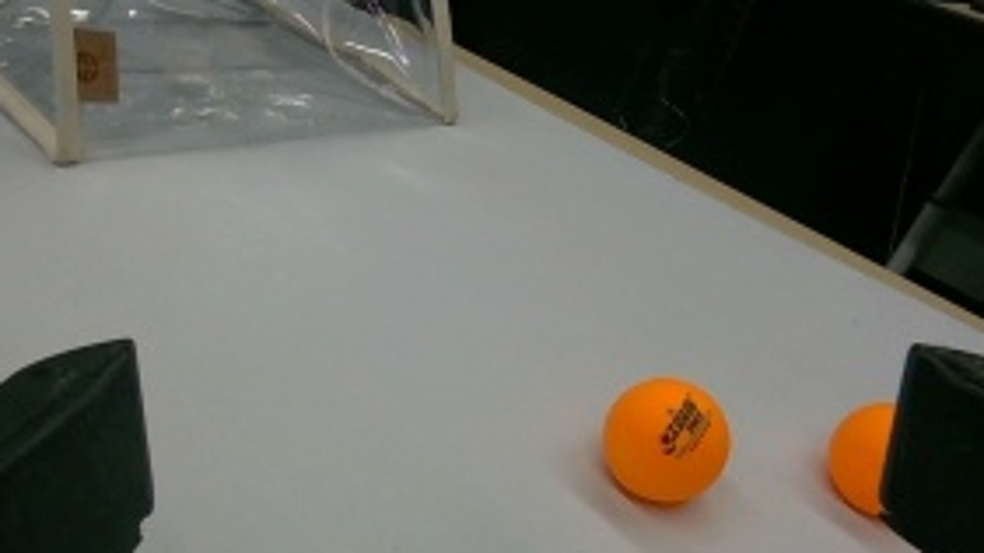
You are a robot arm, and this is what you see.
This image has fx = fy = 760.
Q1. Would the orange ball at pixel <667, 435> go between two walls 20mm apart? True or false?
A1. false

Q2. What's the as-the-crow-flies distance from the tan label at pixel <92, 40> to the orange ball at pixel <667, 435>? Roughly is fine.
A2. I get 292mm.

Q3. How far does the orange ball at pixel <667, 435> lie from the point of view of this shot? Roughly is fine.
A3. 231mm from the camera.

